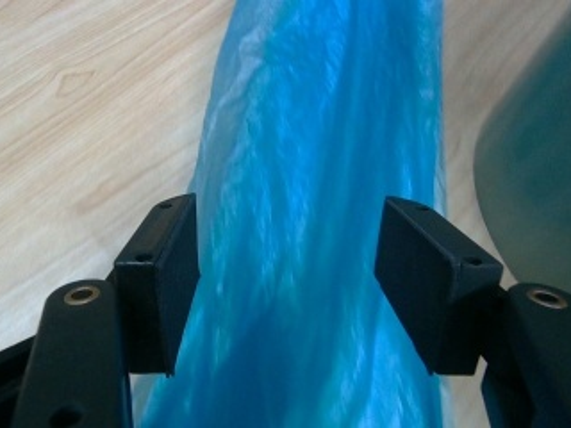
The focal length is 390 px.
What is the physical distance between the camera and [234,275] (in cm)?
14.8

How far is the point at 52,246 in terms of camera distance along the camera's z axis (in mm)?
143

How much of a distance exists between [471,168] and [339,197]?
6.7 centimetres

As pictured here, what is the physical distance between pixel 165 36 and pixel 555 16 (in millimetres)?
231

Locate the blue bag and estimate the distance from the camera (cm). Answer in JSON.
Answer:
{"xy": [322, 179], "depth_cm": 17.3}

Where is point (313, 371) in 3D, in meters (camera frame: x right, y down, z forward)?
(0.010, 0.056, 0.138)

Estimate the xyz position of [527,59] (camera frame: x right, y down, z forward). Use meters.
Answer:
(0.134, -0.086, 0.226)

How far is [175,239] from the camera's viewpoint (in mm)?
79

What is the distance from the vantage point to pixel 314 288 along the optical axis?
5.95 inches

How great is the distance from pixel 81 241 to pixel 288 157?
93mm

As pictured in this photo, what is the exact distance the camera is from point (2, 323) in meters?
0.129

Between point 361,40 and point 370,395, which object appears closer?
point 370,395

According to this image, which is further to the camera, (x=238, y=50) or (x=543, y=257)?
(x=238, y=50)

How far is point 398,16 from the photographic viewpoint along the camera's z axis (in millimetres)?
220

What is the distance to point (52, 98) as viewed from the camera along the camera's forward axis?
0.172 metres

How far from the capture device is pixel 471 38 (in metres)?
0.229

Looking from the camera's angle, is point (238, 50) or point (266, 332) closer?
point (266, 332)
